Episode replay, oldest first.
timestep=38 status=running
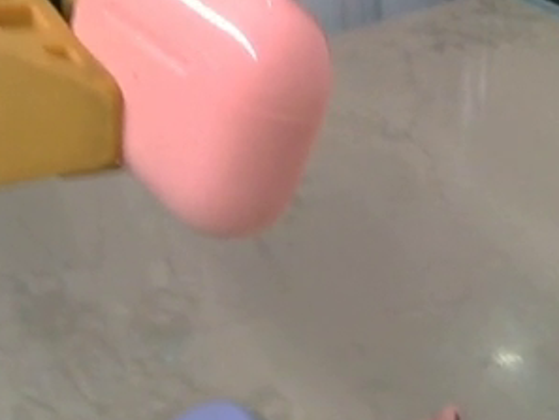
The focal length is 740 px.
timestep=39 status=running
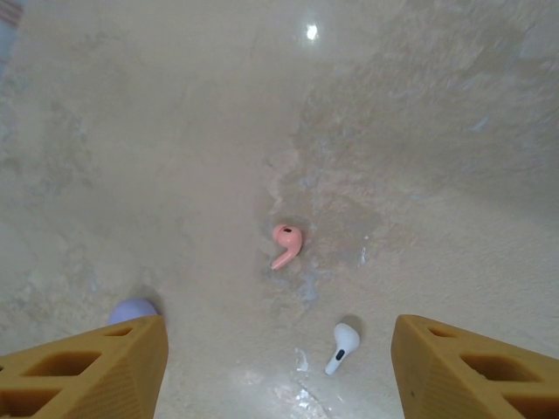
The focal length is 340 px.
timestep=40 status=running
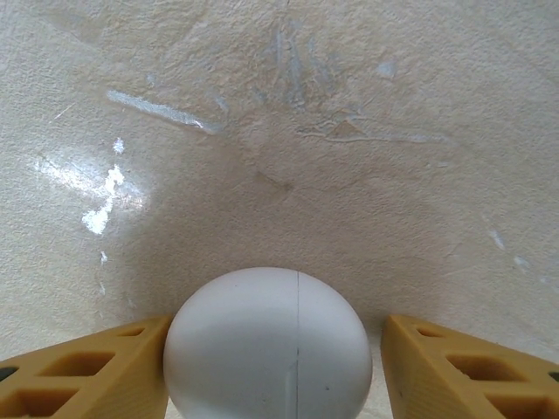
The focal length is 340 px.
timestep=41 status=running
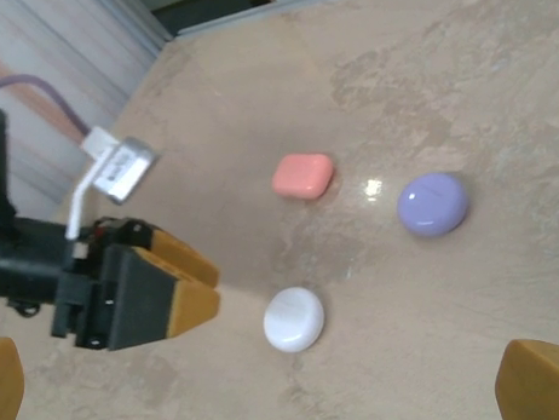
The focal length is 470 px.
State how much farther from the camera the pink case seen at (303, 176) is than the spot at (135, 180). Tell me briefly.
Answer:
It's 13.6 cm farther away.
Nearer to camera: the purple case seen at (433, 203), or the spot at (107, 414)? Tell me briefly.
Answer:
Pretty sure it's the purple case seen at (433, 203).
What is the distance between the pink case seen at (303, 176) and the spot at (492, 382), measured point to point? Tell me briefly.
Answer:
I get 22.8 cm.
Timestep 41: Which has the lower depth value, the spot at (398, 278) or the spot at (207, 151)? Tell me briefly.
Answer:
Should be the spot at (398, 278).
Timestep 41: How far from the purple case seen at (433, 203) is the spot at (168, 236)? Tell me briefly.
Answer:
19.8 cm or so.
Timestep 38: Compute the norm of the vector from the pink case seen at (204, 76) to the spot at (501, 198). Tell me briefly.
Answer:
44.1 cm or so.
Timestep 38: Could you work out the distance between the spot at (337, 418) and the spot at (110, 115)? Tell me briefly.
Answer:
~29.8 cm
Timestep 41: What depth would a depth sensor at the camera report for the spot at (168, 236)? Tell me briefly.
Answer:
Maybe 36.2 cm.
